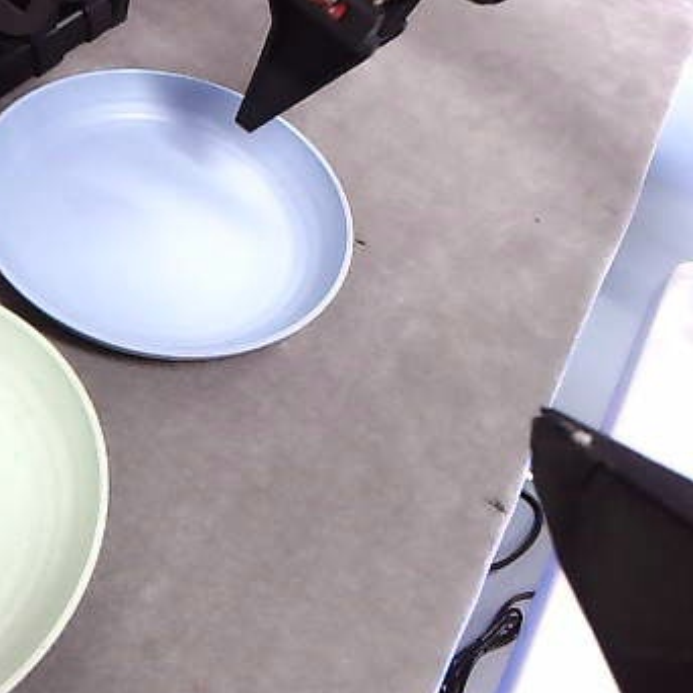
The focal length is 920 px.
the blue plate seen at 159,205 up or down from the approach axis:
Down.
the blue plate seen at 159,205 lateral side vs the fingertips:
Left.
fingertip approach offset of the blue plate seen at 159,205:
36.3 cm.
